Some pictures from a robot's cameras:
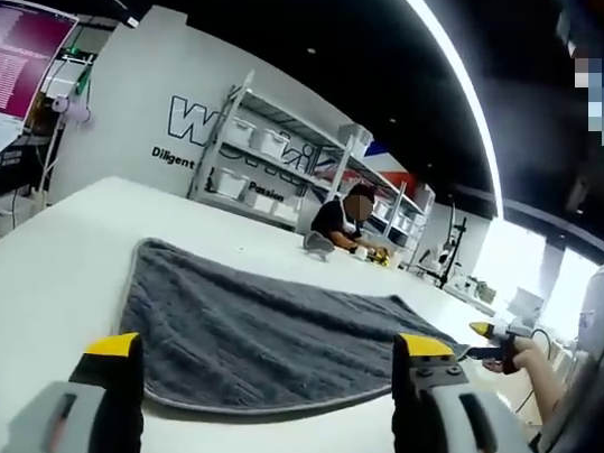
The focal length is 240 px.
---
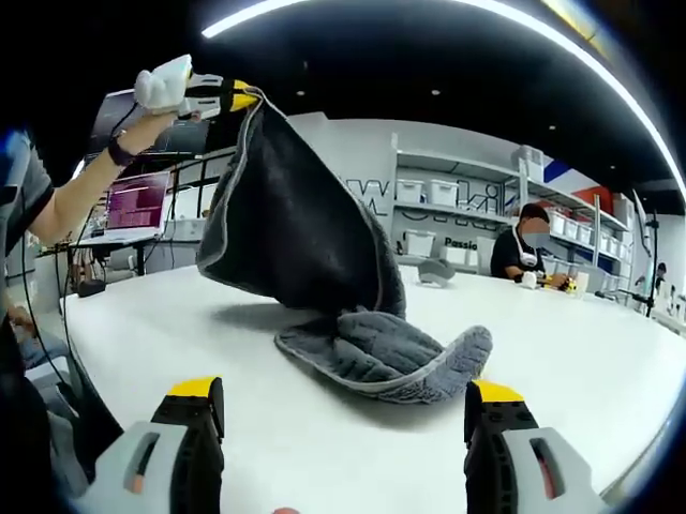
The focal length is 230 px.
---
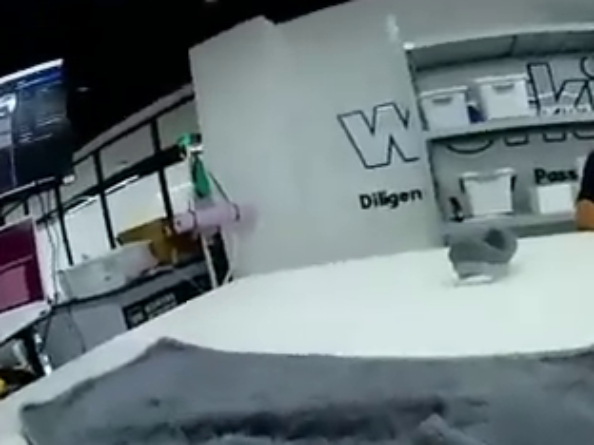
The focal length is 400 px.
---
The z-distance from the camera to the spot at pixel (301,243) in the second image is 0.30 m.
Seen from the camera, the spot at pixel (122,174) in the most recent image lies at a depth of 4.28 m.
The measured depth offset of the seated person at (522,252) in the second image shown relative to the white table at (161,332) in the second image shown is 0.87 m.
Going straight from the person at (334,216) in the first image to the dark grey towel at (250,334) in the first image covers 1.57 m.
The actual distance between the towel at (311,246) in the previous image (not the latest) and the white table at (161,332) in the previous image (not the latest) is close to 0.26 m.
